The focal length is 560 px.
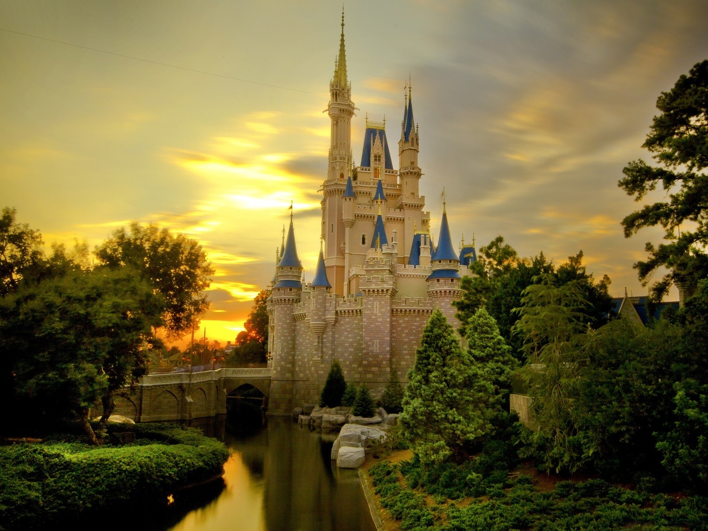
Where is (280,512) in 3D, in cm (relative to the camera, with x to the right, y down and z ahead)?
(-225, 757, 1734)

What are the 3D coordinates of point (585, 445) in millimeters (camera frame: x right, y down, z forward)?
(5425, 4228, 13085)

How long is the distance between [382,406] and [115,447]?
20127 mm

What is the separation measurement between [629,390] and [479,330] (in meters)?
8.43

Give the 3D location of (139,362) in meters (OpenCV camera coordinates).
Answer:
(-8.86, 4.01, 23.47)

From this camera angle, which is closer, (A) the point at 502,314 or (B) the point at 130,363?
(B) the point at 130,363

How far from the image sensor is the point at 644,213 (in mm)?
18308

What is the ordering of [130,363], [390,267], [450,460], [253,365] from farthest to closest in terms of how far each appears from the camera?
[253,365]
[390,267]
[130,363]
[450,460]

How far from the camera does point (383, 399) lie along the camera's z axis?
117 feet

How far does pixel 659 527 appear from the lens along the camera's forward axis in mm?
10066

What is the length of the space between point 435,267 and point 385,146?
16935mm

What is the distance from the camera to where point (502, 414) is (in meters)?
19.0

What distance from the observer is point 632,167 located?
18.6m

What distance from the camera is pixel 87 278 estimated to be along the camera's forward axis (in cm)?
2077

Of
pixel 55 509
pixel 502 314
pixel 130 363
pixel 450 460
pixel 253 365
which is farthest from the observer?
pixel 253 365

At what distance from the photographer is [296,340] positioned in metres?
44.2

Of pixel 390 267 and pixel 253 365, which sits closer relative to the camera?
pixel 390 267

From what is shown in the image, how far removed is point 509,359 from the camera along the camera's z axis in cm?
2112

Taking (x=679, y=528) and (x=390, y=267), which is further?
(x=390, y=267)

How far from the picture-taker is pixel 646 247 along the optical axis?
18708mm

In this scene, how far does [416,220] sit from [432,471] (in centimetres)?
3354

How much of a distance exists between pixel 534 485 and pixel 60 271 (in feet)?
65.6

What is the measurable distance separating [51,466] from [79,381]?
3.73m
